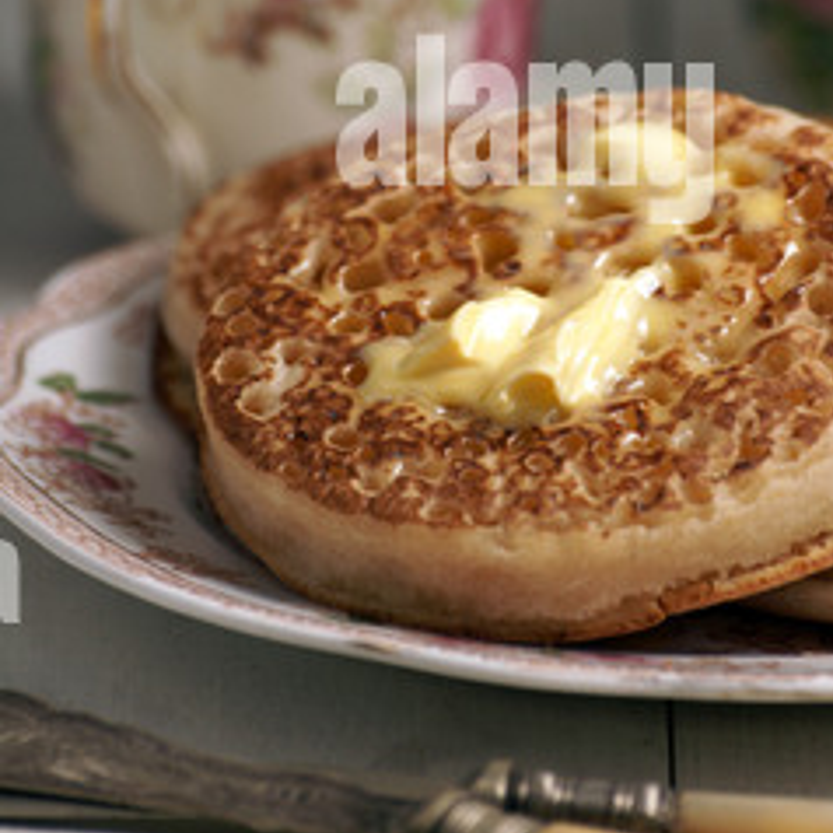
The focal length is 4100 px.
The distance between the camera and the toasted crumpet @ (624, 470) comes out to 455 mm.
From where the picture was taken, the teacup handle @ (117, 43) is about 595 mm away.
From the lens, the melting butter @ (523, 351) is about 466 mm away.
